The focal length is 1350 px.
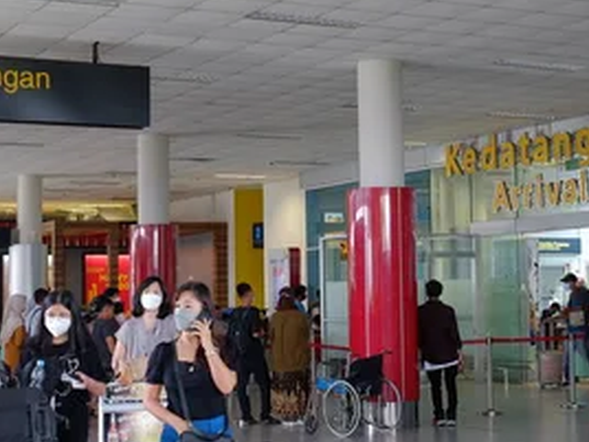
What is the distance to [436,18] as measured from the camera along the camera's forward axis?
1259 centimetres

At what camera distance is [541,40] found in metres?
13.7

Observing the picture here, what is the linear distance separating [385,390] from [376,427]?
398mm

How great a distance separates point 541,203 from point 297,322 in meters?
7.25

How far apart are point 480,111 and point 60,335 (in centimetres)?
1232

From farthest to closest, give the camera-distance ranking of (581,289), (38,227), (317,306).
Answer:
(38,227)
(317,306)
(581,289)

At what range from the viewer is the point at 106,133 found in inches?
815

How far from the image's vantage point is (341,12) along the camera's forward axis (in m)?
12.3

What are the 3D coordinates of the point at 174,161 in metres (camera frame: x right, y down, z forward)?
(-2.21, -1.10, 25.02)

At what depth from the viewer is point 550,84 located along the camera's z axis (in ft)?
54.2

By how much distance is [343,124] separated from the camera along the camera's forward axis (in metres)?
20.0

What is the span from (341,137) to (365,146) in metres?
7.28

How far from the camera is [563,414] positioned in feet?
50.9

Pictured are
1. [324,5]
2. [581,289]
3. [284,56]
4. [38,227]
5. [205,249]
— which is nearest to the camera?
[324,5]

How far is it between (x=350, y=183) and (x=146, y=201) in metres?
6.54

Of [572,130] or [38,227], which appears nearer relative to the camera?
[572,130]

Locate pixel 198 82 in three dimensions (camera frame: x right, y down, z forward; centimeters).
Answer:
(-113, -164, 1600)

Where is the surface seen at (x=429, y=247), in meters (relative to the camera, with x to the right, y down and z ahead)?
(1.89, 0.37, 18.76)

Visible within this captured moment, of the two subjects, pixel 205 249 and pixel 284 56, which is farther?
pixel 205 249

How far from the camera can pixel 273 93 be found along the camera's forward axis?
670 inches

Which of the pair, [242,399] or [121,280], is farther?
[121,280]

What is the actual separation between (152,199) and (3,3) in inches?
349

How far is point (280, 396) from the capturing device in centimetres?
1506
